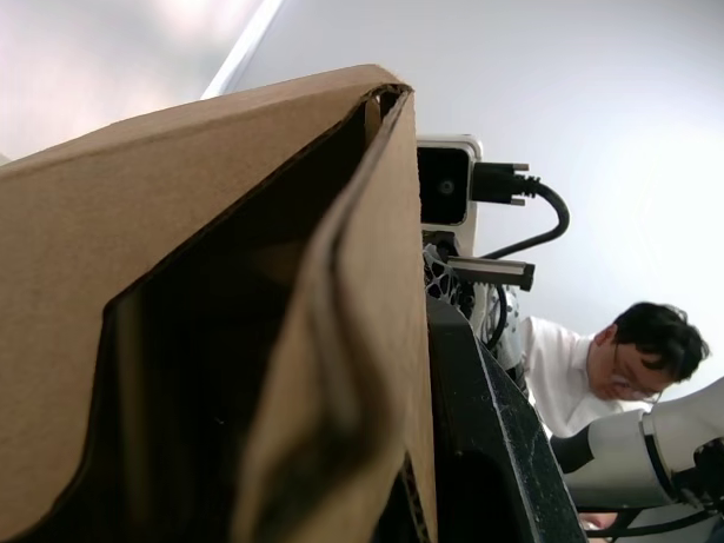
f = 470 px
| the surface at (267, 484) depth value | 5 centimetres |
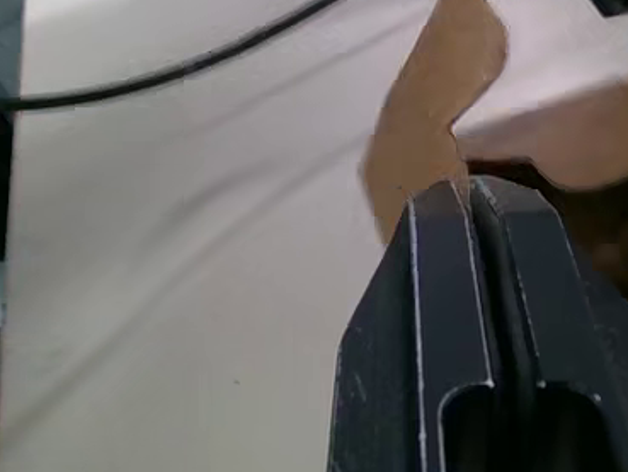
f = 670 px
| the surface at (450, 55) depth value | 12 centimetres |
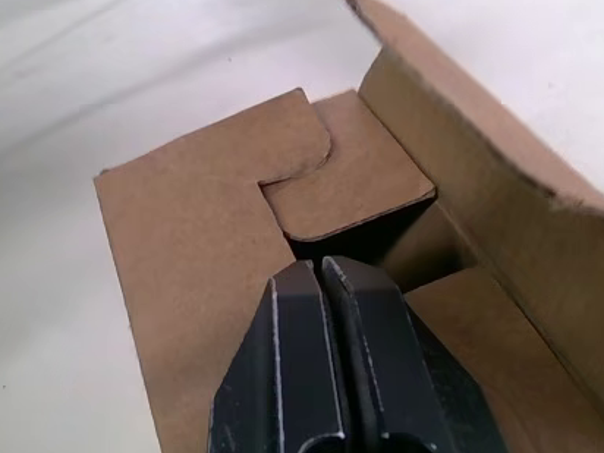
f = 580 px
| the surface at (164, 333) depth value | 10 centimetres |
